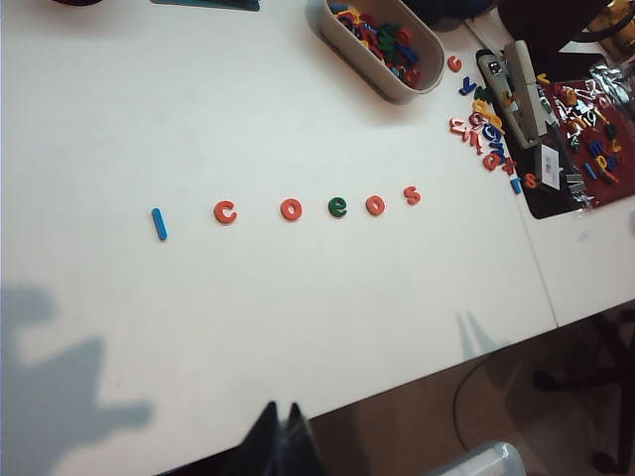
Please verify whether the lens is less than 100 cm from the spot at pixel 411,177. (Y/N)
Y
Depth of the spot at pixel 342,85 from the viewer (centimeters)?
58.5 cm
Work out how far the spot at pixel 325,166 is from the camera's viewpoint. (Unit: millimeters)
543 mm
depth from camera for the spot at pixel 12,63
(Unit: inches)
16.5 in
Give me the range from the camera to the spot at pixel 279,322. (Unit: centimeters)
46.8 cm
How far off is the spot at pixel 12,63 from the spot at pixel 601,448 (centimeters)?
213.5 cm
